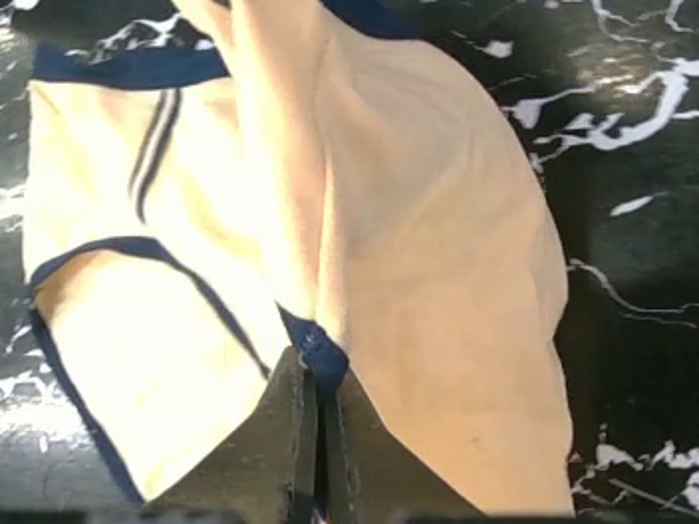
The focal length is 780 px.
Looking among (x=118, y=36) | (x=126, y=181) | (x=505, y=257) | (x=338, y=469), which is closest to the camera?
(x=338, y=469)

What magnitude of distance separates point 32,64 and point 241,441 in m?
0.266

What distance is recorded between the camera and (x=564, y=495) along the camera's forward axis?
18.6 cm

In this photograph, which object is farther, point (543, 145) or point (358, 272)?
point (543, 145)

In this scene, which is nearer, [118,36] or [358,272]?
[358,272]

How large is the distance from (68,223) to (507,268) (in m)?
0.185

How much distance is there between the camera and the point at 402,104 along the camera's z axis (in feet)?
0.514

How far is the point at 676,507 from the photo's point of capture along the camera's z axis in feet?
0.660

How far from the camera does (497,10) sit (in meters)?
0.229

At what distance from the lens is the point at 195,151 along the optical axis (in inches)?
10.14

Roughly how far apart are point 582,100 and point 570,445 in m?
0.095

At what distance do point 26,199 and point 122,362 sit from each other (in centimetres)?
7.6

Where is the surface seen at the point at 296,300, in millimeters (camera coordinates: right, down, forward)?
(-8, 6, 124)

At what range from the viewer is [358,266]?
0.467ft

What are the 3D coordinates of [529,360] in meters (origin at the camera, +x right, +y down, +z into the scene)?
(0.040, 0.022, 0.176)

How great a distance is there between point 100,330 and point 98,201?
4.9cm

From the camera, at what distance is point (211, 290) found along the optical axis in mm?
258

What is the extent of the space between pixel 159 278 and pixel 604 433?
0.518 ft

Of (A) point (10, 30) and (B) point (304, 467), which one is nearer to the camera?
(B) point (304, 467)

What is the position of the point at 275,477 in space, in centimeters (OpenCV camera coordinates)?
(-0.9, 2.5, 8.8)

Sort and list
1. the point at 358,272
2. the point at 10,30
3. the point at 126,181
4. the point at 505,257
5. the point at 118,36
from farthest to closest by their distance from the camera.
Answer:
the point at 10,30 → the point at 118,36 → the point at 126,181 → the point at 505,257 → the point at 358,272

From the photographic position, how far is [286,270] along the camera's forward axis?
12.4 cm

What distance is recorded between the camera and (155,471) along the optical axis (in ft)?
0.906
